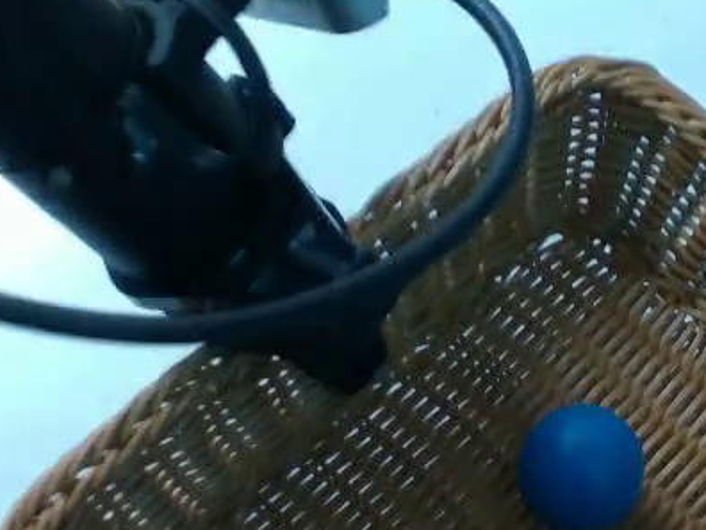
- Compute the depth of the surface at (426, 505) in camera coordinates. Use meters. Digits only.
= 0.429
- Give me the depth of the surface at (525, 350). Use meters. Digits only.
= 0.462
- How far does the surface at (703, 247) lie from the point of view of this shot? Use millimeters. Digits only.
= 436
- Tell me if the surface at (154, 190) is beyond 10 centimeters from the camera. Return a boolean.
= True
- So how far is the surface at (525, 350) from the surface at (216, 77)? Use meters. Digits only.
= 0.220
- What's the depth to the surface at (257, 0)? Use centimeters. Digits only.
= 34.4
